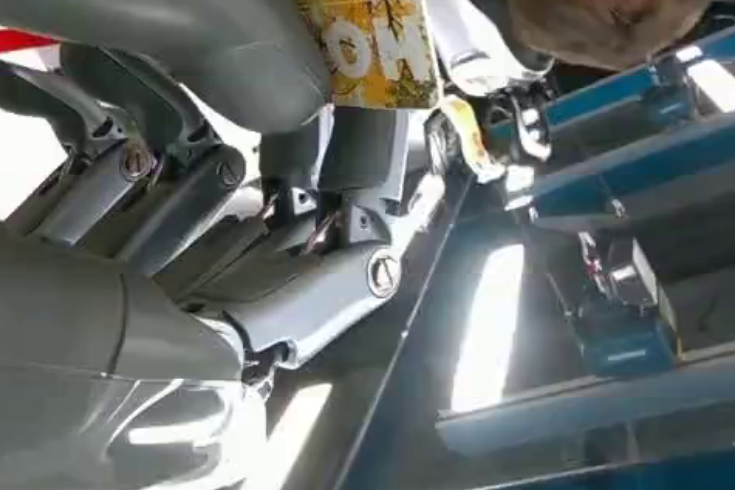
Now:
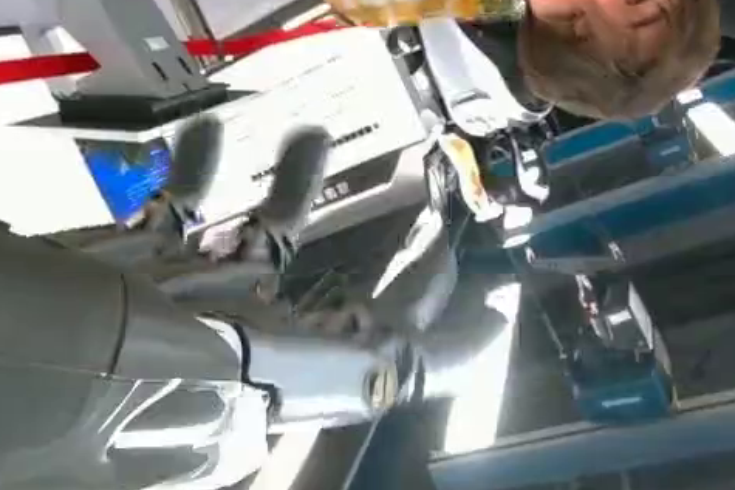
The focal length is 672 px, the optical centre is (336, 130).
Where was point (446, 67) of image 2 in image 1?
[444, 27]
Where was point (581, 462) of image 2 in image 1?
[586, 416]
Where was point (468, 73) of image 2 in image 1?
[466, 33]
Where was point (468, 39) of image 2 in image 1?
out of view
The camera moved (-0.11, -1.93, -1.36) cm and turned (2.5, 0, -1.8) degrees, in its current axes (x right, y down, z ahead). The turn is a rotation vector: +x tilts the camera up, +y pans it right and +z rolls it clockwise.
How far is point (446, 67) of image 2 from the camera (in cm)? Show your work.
Match in image 1: (444, 27)
Lens distortion: small
Corrected for the turn = (444, 27) rotated by (-2.5, 0, 1.8) degrees = (446, 60)
Shift in y = 60 − 67 = -7 px, too small to triangulate
Estimated depth ≈ 200.3 cm
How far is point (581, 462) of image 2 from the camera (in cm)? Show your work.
Match in image 1: (586, 416)
Lens distortion: small
Corrected for the turn = (586, 416) rotated by (-2.5, 0, 1.8) degrees = (581, 459)
Shift in y = 459 − 462 = -3 px, too small to triangulate
Estimated depth ≈ 227.7 cm
